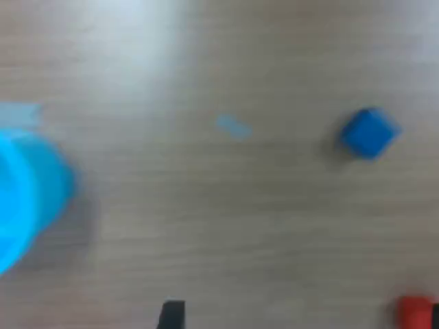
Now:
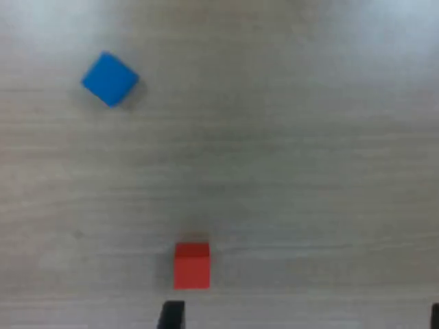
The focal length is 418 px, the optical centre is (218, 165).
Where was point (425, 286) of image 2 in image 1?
out of view
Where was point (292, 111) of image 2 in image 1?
out of view
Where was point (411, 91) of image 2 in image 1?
out of view
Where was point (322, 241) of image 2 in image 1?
out of view
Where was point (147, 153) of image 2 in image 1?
[388, 205]
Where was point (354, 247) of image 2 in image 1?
out of view
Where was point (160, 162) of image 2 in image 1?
[399, 214]
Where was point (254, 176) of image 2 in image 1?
out of view
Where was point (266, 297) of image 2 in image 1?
out of view
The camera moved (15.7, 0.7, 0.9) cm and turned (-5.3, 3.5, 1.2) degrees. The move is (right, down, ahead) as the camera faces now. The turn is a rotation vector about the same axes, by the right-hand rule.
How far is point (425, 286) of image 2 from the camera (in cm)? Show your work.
Same point in image 1: out of view, so can't triangulate
Estimated depth ≈ 34.4 cm
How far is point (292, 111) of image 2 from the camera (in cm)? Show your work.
Same point in image 1: out of view, so can't triangulate
Estimated depth ≈ 30.7 cm
